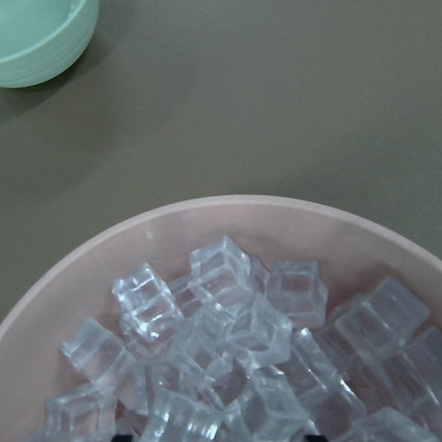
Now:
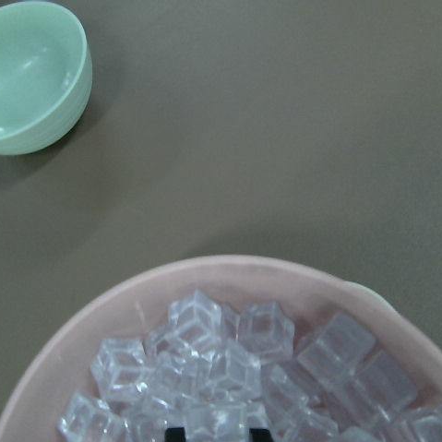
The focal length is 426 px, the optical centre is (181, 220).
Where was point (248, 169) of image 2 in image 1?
[258, 119]
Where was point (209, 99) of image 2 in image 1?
[222, 44]
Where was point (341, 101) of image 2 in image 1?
[362, 55]
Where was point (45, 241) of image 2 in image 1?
[36, 181]
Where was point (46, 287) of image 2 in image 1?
[33, 228]
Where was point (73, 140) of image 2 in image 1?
[73, 79]
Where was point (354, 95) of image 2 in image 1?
[377, 49]
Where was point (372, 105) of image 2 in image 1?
[395, 61]
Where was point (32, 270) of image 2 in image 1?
[20, 210]
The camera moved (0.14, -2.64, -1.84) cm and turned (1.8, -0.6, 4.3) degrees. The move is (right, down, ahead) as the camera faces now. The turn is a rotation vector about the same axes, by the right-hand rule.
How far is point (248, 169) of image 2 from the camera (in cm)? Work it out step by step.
Same point in image 1: (258, 119)
Lens distortion: small
Corrected for the turn = (258, 119) rotated by (-1.8, 0.6, -4.3) degrees = (255, 127)
Shift in y = 127 − 169 = -42 px
Pixels from centre = 127 − 220 = -93 px
Depth = (focal length × move down − pixels from centre × move ahead) ÷ shift = (426 × (-2.64) − (-93) × (-1.84)) ÷ (-42) = (-1124.64 − 171.12) ÷ (-42) = -1295.76 ÷ (-42) = 30.9 cm
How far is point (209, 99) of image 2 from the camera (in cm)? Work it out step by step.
Same point in image 1: (222, 44)
Lens distortion: small
Corrected for the turn = (222, 44) rotated by (-1.8, 0.6, -4.3) degrees = (213, 57)
Shift in y = 57 − 99 = -42 px
Pixels from centre = 57 − 220 = -163 px
Depth = (focal length × move down − pixels from centre × move ahead) ÷ shift = (426 × (-2.64) − (-163) × (-1.84)) ÷ (-42) = (-1124.64 − 299.92) ÷ (-42) = -1424.56 ÷ (-42) = 33.9 cm
